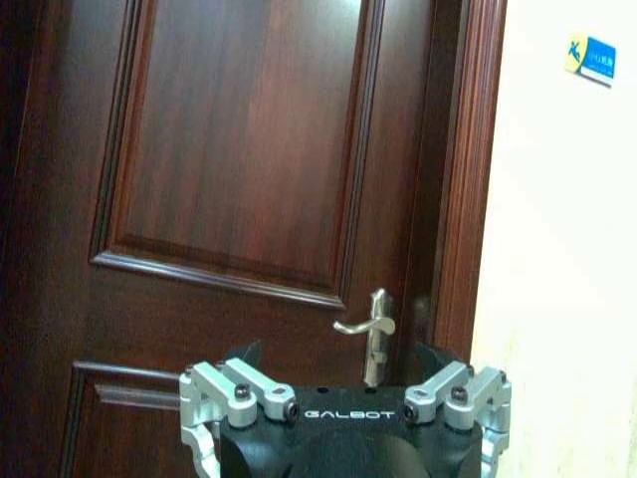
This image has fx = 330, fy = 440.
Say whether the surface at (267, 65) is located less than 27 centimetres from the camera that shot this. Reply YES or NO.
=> NO
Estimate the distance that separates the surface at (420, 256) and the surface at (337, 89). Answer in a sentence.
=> In the real scene, the surface at (420, 256) and the surface at (337, 89) are separated by 28 centimetres, point to point.
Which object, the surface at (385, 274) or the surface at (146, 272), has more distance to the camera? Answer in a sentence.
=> For the surface at (385, 274) versus the surface at (146, 272), the deeper object is the surface at (385, 274).
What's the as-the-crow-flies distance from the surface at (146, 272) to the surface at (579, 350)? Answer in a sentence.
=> Measured point to point, the surface at (146, 272) and the surface at (579, 350) are 80 centimetres apart.
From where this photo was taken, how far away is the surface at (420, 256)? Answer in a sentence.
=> Measured from the camera, the surface at (420, 256) is 61 centimetres away.
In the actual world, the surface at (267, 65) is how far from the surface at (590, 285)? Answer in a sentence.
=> A string stretched from the surface at (267, 65) to the surface at (590, 285) would measure 69 centimetres.
